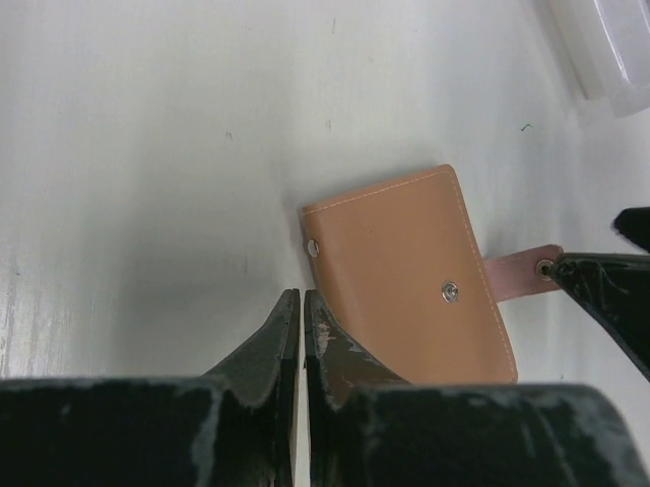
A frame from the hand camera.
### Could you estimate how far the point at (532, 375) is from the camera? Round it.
About 23 centimetres

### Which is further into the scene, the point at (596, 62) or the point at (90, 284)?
The point at (596, 62)

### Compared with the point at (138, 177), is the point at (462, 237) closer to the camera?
No

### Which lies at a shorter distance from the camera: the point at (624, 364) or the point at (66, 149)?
The point at (66, 149)

